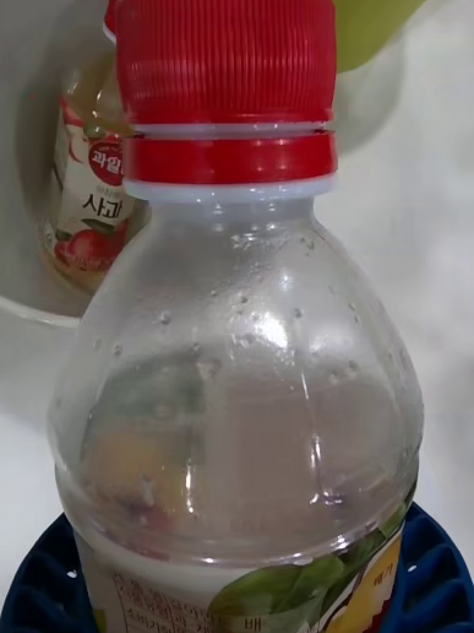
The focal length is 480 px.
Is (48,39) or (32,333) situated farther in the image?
(32,333)

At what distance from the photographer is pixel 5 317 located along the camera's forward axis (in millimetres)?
428

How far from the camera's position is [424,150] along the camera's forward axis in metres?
0.488

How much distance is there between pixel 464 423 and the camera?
48.2 cm

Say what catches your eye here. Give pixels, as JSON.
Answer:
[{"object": "gray bin", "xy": [5, 114]}, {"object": "plastic bottle", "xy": [237, 433]}, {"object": "small bottle", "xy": [88, 206]}]

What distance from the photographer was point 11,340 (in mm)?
427

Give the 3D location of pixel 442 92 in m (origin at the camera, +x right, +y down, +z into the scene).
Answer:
(0.210, -0.228, 0.494)

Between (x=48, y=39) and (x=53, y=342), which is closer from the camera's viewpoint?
(x=48, y=39)

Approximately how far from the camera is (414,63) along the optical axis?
1.610 ft

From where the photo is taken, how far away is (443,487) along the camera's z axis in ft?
1.558

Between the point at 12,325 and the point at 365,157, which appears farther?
the point at 365,157

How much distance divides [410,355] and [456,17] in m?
0.349

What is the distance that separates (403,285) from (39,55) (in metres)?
0.363

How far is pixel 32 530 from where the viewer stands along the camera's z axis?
1.387 ft

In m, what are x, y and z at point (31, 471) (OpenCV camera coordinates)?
(-0.183, 0.138, 0.426)

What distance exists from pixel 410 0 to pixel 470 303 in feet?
0.912

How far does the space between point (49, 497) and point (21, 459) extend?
0.042 m

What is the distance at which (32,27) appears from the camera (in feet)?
1.018
